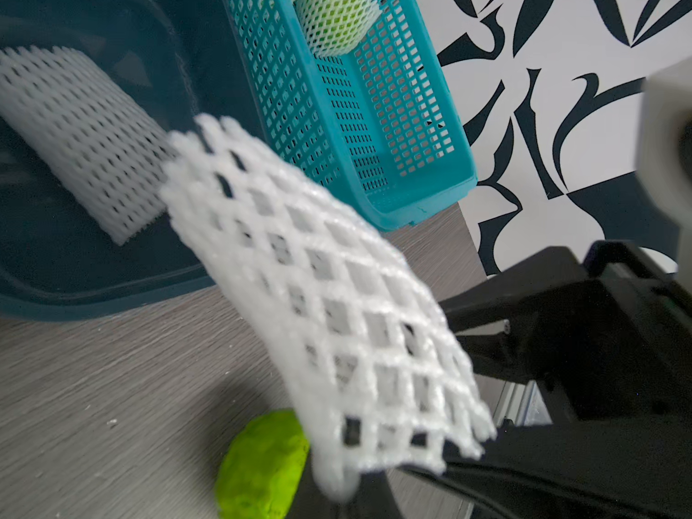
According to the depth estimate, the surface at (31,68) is 152 mm from the camera.
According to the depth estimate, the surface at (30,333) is 155 mm from the camera.
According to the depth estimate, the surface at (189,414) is 199 mm from the camera.
